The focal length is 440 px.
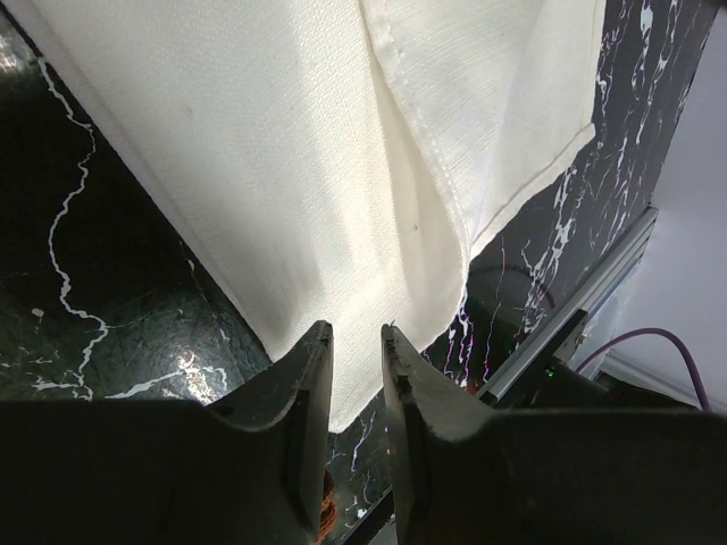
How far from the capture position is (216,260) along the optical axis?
0.133m

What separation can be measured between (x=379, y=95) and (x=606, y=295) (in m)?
0.507

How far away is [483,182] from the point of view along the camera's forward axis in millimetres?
212

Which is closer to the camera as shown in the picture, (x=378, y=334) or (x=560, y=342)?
(x=378, y=334)

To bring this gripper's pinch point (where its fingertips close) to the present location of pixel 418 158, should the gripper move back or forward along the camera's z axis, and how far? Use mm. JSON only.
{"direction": "forward", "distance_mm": 23}

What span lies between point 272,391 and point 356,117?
0.097 metres

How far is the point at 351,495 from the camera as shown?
0.893 ft

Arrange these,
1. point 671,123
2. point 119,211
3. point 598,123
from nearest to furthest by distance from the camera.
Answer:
1. point 119,211
2. point 598,123
3. point 671,123

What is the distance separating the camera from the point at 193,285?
5.19 inches

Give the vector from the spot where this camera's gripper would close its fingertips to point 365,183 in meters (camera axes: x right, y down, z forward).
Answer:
(0.002, -0.054, 0.014)

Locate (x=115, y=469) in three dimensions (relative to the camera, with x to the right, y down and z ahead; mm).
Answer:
(-18, 14, 31)

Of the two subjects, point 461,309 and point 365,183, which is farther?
point 461,309

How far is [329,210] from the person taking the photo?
0.515ft

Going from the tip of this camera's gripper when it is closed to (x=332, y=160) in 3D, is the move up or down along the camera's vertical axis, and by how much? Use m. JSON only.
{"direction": "up", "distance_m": 0.058}

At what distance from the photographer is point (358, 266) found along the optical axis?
18.1 centimetres

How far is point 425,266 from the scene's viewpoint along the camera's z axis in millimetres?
201

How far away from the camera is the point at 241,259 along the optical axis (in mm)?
140

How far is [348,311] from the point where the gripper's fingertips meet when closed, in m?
0.038

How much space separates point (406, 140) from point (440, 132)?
1.9 cm

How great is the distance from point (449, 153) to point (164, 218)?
0.382 ft

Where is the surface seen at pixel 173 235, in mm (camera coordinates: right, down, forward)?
(-53, -11, 121)

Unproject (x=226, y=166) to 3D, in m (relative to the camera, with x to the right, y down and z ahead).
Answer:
(-0.038, -0.030, 0.122)

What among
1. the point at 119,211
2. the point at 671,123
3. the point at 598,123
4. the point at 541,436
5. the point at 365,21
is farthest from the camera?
the point at 671,123

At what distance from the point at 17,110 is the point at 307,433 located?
85mm

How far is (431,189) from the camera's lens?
182mm

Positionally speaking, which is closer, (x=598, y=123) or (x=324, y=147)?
(x=324, y=147)

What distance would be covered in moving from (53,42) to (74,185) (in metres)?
0.029
